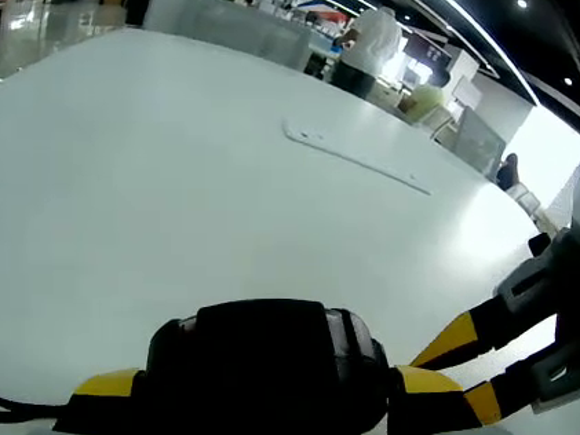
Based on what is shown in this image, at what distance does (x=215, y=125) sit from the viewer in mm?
318

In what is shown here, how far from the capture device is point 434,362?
0.153 meters

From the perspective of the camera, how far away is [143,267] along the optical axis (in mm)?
159

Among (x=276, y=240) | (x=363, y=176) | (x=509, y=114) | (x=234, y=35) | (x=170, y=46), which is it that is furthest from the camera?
(x=509, y=114)

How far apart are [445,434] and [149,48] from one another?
682mm

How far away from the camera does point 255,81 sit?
20.10 inches

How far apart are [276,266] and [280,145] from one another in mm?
185

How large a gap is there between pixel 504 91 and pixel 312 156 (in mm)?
5943

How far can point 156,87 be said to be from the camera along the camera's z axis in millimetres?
346

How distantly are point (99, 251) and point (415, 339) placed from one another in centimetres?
23.7

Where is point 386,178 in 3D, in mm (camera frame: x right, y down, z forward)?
(140, -58, 406)

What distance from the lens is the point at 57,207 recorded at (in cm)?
15.7

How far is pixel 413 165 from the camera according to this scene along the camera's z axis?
1.709 feet

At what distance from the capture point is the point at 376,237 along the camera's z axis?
0.921 ft

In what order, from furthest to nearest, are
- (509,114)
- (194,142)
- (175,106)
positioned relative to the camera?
(509,114)
(175,106)
(194,142)

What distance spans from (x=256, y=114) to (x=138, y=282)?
0.302m

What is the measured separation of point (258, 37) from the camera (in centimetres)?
87.8

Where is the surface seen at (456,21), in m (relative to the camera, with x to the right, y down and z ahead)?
(2.764, -3.260, 3.404)

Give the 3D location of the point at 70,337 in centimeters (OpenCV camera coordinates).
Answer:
(-11.2, 6.1, 10.9)

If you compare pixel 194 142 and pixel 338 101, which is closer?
pixel 194 142

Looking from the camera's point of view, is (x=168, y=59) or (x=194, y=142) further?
(x=168, y=59)

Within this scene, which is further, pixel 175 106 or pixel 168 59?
pixel 168 59

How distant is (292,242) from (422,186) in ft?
1.053
